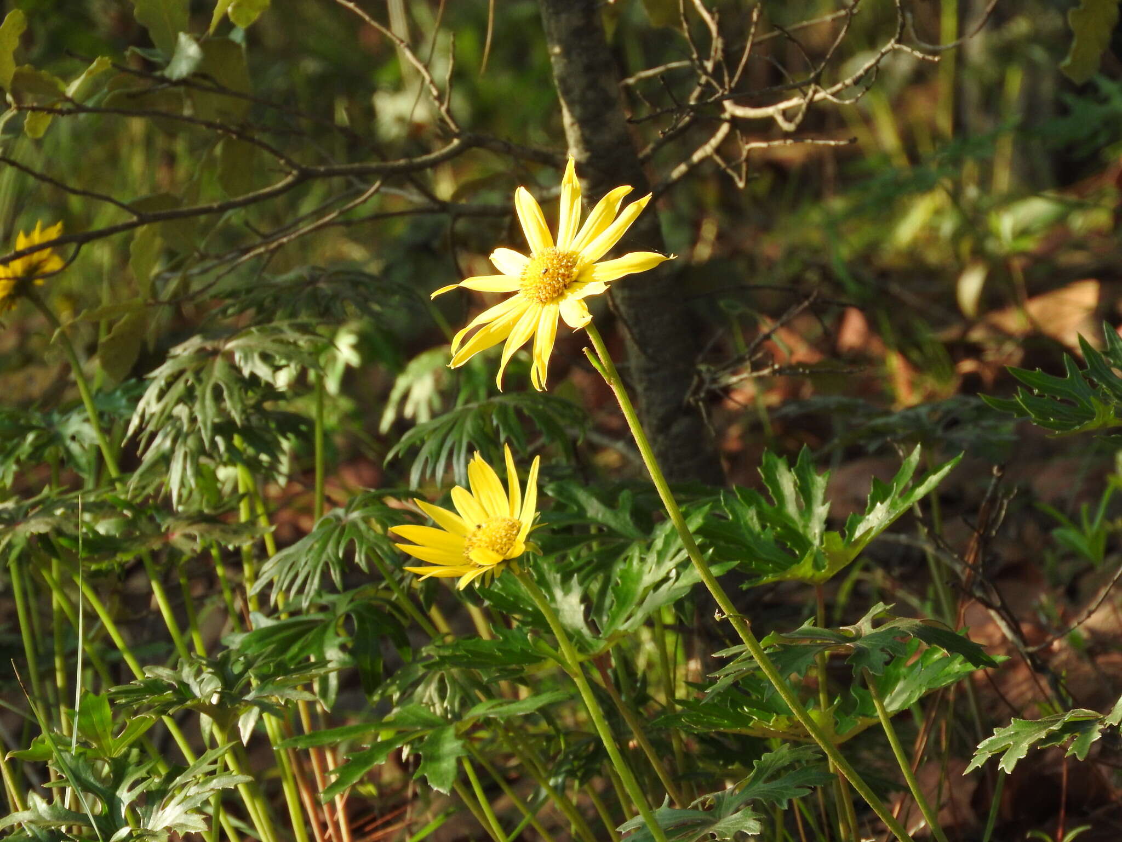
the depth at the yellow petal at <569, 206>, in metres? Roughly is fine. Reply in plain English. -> The yellow petal at <569, 206> appears at a camera distance of 0.38 m.
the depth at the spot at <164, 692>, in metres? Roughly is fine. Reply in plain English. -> The spot at <164, 692> appears at a camera distance of 0.43 m.
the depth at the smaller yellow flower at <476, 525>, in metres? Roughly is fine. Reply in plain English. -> The smaller yellow flower at <476, 525> appears at a camera distance of 0.38 m.
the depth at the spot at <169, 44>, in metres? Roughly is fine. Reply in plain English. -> The spot at <169, 44> appears at a camera distance of 0.53 m.
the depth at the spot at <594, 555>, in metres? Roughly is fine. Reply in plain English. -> The spot at <594, 555> appears at a camera distance of 0.46 m.
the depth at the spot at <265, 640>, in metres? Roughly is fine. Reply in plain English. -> The spot at <265, 640> appears at a camera distance of 0.47 m.
